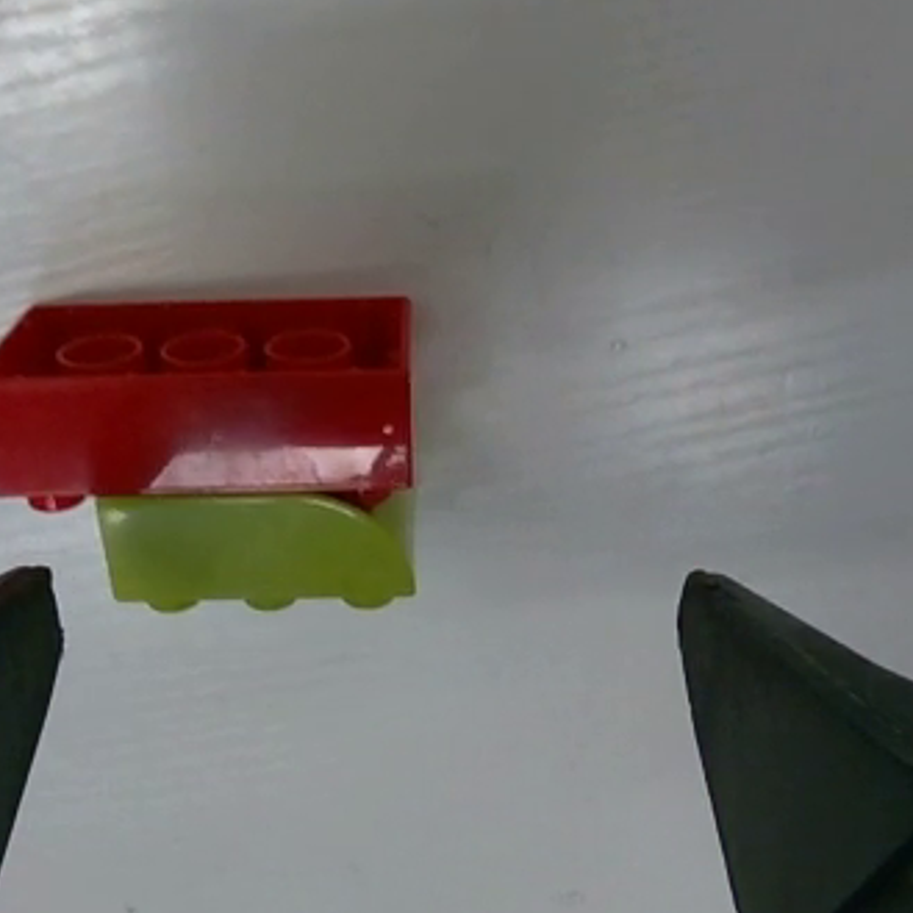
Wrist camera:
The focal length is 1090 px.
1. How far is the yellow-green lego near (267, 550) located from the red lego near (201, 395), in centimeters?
~2.7 centimeters
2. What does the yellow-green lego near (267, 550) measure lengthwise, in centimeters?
~4.6 centimeters
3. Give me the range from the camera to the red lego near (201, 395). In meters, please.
~0.154 meters
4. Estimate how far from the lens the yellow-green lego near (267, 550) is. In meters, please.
~0.166 meters
